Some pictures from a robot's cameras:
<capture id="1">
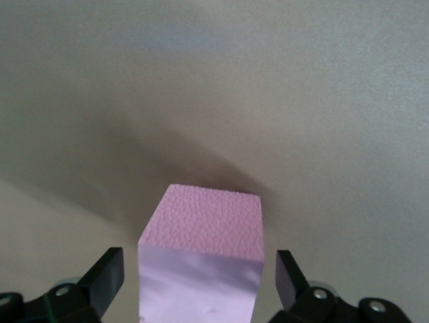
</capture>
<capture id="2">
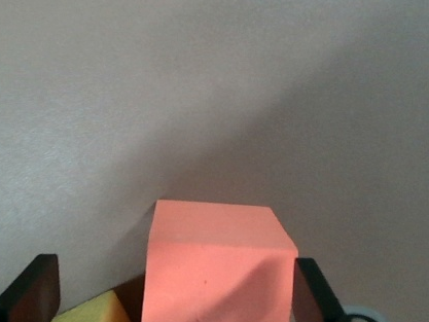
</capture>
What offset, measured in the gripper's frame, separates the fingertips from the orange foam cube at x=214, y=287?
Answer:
right by 1.6 cm; down by 0.3 cm; back by 0.2 cm
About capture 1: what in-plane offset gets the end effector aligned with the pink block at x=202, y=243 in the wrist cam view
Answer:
right by 0.4 cm; up by 2.9 cm
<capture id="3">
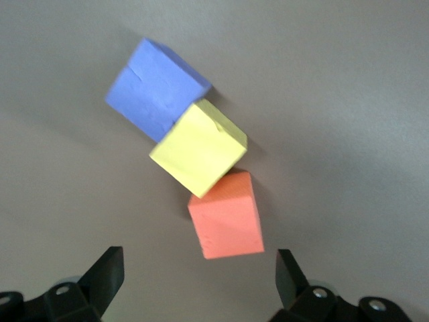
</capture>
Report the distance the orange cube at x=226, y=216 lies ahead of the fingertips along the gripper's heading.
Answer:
7.9 cm
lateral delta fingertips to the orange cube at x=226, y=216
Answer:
right by 1.9 cm
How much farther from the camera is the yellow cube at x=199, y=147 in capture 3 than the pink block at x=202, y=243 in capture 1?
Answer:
10.1 cm
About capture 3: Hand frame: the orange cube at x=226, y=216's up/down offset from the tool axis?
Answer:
up by 0.6 cm
